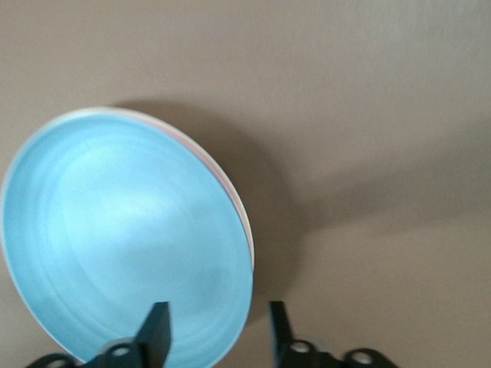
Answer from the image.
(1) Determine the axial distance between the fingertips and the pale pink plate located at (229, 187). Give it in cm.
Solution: Looks like 4.7 centimetres.
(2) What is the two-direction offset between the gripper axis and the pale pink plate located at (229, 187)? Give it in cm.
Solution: It's 0.4 centimetres to the right and 5.8 centimetres up.
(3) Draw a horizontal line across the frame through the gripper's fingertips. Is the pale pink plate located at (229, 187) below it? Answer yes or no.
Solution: No.
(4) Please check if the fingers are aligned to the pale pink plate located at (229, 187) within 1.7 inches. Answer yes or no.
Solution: No
